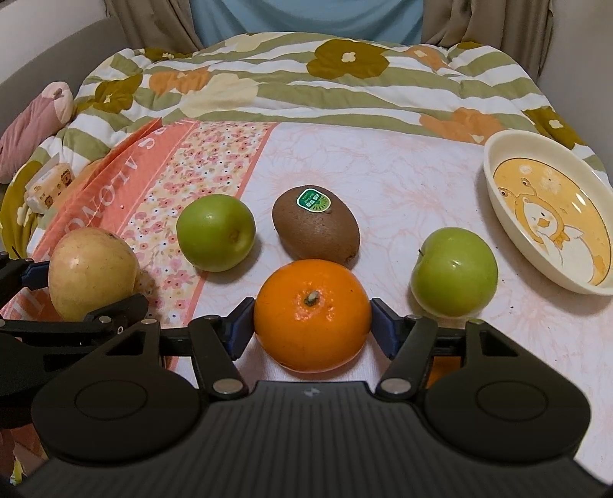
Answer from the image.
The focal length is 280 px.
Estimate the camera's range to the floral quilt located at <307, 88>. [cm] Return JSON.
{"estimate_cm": 69.6}
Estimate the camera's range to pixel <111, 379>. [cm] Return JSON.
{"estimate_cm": 4.9}
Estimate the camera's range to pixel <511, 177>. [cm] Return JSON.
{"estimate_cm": 23.1}
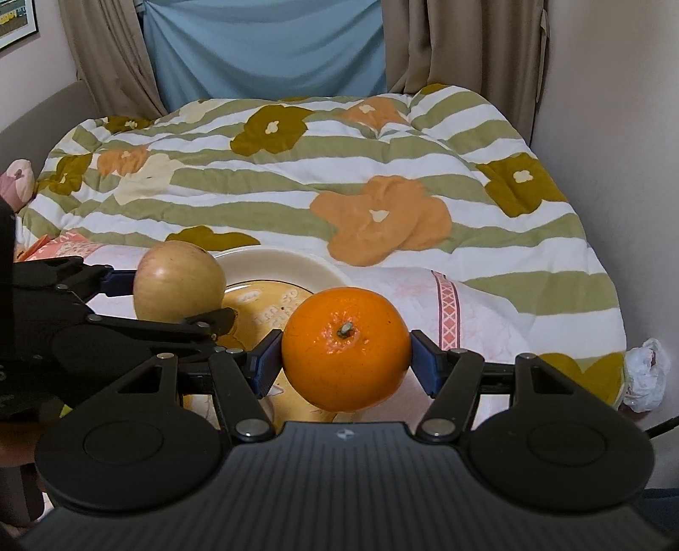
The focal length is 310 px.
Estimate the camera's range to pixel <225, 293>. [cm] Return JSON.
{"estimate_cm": 27.2}
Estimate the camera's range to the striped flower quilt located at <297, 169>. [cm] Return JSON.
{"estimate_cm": 73.7}
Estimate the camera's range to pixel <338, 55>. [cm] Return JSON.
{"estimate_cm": 117.1}
